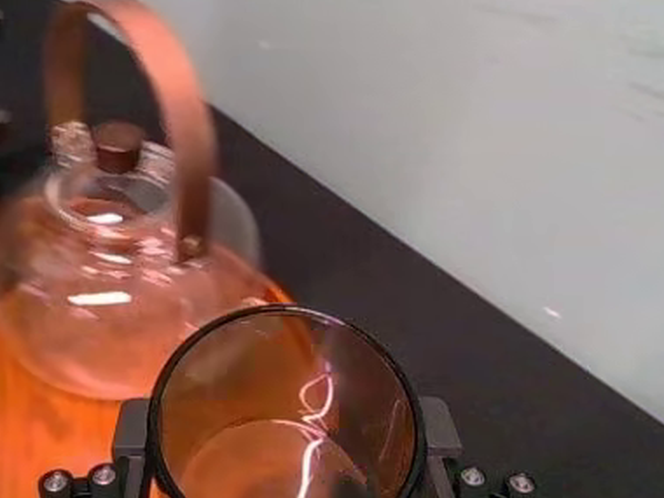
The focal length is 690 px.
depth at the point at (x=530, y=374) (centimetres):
40
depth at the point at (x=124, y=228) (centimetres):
30
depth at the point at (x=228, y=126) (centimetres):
59
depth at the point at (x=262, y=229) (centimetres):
48
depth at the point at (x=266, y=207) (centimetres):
50
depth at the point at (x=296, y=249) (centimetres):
47
